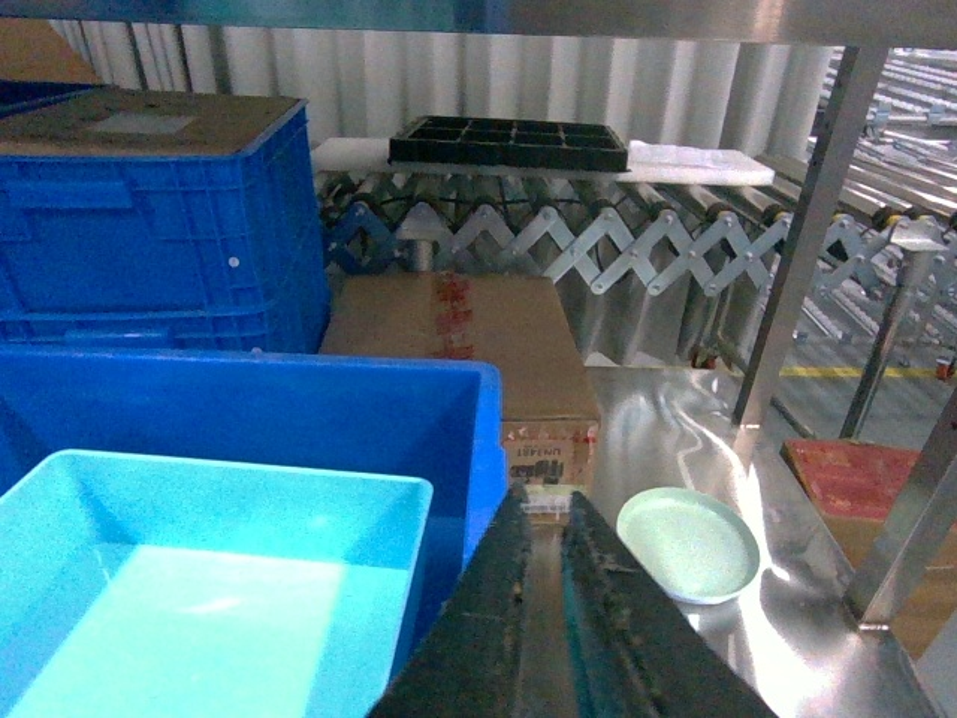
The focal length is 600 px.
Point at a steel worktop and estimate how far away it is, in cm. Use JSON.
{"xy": [808, 630], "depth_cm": 68.6}
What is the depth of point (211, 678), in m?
0.439
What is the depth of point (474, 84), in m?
1.566
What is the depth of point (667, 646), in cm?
6.5
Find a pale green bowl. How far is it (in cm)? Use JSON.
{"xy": [688, 543], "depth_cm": 79.6}
